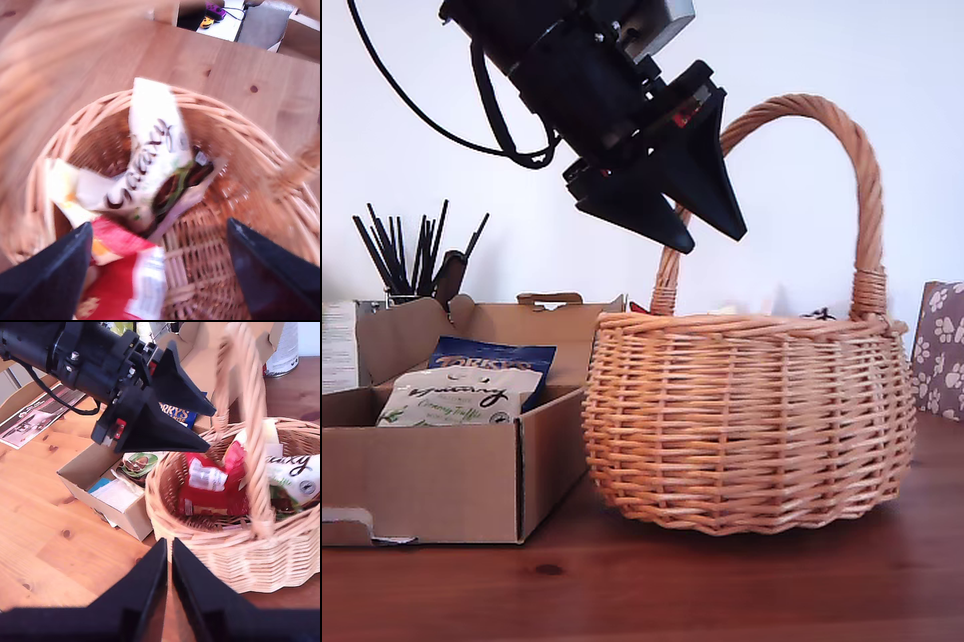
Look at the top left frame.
The dark green-and-brown pouch at (181, 187) lies at roughly 9 in from the camera.
Measured in 3D, the distance from the dark green-and-brown pouch at (181, 187) to the red packet at (124, 280) is 3 in.
The red packet at (124, 280) appears at a camera distance of 7 in.
The surface at (97, 37) sits deeper in the scene than the surface at (51, 229), by 9 in.
